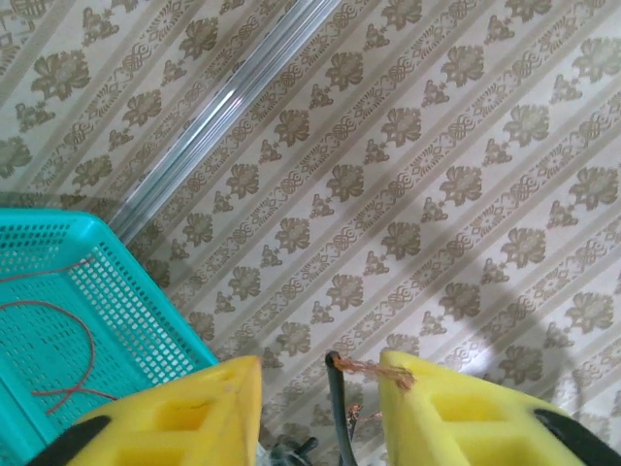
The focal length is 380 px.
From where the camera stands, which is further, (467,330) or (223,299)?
(223,299)

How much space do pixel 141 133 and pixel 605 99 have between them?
0.73m

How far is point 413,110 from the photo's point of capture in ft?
2.09

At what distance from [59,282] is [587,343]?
840 mm

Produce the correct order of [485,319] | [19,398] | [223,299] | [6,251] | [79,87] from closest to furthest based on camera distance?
1. [19,398]
2. [79,87]
3. [6,251]
4. [485,319]
5. [223,299]

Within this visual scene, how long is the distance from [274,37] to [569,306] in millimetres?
664

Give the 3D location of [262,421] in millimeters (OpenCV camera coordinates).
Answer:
(-100, 365, 730)

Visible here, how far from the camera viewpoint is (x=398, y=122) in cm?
64.4

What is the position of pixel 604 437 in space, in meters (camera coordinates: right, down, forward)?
(0.462, 0.323, 0.596)

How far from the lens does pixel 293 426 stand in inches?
28.18

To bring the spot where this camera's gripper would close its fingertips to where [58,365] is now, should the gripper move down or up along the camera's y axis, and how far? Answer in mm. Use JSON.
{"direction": "down", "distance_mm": 140}

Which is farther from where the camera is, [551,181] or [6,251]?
[551,181]

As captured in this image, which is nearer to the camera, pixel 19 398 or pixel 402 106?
pixel 19 398

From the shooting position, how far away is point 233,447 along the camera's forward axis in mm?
68

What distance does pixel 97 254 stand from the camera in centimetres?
60.2

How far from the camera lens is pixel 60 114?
476mm

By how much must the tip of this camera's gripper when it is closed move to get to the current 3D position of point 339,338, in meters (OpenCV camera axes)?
(0.044, 0.156, 0.593)

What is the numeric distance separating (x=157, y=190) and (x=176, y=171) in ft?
0.18

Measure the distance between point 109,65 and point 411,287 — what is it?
1.824ft

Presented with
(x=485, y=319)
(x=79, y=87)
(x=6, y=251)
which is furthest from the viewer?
(x=485, y=319)

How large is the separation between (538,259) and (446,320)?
0.18m

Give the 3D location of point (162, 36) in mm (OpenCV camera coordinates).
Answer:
(-201, -262, 497)

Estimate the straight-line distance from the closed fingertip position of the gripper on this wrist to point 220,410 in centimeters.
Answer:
3.3

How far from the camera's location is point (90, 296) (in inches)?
23.53

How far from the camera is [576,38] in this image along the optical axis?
575 millimetres

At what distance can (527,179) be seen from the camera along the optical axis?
602 millimetres

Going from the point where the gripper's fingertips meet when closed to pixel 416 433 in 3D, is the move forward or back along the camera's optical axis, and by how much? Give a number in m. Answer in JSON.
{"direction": "back", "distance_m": 0.032}
